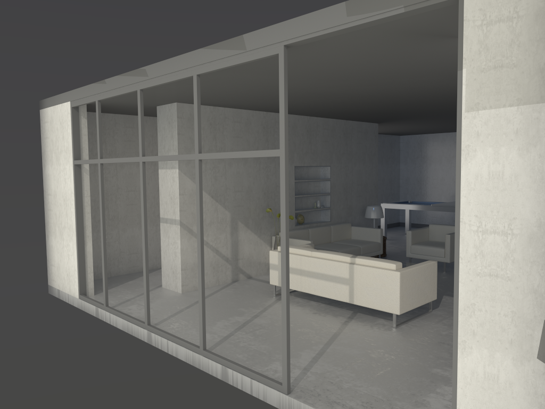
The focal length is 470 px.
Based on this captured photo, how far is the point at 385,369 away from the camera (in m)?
3.83

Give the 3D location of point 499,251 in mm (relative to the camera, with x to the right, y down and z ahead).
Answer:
(1096, 227, 2279)

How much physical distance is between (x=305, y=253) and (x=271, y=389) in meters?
2.34

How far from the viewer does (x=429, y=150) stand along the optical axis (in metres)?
12.4

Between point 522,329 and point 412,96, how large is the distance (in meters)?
4.07

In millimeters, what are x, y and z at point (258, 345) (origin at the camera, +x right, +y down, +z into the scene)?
(-126, 1308, 4369)

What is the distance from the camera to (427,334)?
4622mm

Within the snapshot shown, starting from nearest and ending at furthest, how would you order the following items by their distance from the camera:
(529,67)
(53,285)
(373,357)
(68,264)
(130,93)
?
(529,67) → (373,357) → (130,93) → (68,264) → (53,285)

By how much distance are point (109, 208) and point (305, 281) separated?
3410 mm

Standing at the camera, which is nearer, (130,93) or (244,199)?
(130,93)

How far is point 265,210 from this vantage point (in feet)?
23.9

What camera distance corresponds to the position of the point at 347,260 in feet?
17.2

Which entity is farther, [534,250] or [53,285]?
[53,285]

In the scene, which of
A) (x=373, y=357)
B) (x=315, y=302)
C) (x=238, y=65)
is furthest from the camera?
(x=315, y=302)

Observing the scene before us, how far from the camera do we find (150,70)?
4.47 m

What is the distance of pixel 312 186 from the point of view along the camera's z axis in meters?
8.34

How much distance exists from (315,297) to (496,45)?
426 centimetres

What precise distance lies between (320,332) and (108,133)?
450 cm

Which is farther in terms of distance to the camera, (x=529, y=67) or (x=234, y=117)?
(x=234, y=117)

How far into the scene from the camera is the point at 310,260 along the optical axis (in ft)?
18.2

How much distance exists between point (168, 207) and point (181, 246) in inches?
21.9

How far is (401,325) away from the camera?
4.88 metres

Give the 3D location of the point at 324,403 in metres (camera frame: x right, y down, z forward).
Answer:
(0.36, 1.38, 3.29)
